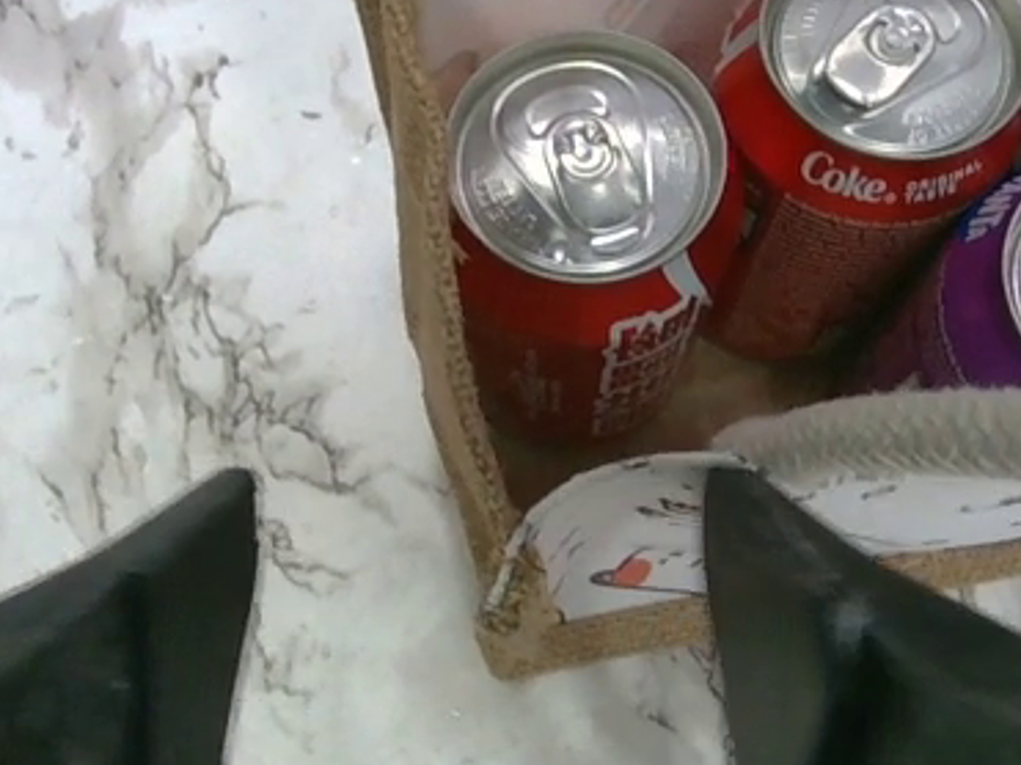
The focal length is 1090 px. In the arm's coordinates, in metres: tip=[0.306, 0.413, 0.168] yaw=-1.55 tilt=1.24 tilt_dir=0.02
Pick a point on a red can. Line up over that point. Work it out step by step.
Red can: pixel (857, 144)
Where the gripper would land: (483, 501)
Error right in the picture ≈ 0.071 m
Error up in the picture ≈ 0.074 m
Picture right, in the arm's axes = (cos(yaw), sin(yaw)) = (cos(-1.55), sin(-1.55)) = (0.021, -1.000)
Picture up, in the arm's axes = (-sin(yaw), cos(yaw)) = (1.000, 0.021)
Move = error right · picture right + error up · picture up = 0.071 · (0.021, -1.000) + 0.074 · (1.000, 0.021) = (0.075, -0.069) m
Goal = tip + move = (0.306, 0.413) + (0.075, -0.069) = (0.381, 0.344) m
Distance to move = √(0.075² + (-0.069)²) = 0.102 m
Lined up before moving (within 0.02 m)? 0.102 ≥ 0.02, so no
